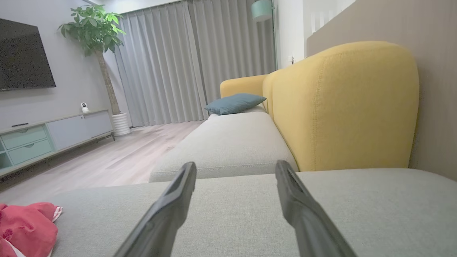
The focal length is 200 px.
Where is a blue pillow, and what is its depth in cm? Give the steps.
Position in the image: (233, 104)
Opposite edges: (209, 111), (262, 96)
Span in pixels = sqrt((262 - 209)^2 + (111 - 96)^2) = 55 px
Actual span: about 51.4 cm
Depth = focal length * actual span / span in pixels = 200 * 51.4 / 55 = 186.9 cm
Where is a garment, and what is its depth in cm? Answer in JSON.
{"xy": [17, 228], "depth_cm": 29.7}
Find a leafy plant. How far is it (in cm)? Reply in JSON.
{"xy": [93, 29], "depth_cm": 279.8}
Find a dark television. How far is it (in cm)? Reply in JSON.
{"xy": [23, 72], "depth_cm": 206.5}
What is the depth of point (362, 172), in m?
0.47
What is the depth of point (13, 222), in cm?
31.3
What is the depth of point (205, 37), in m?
3.51
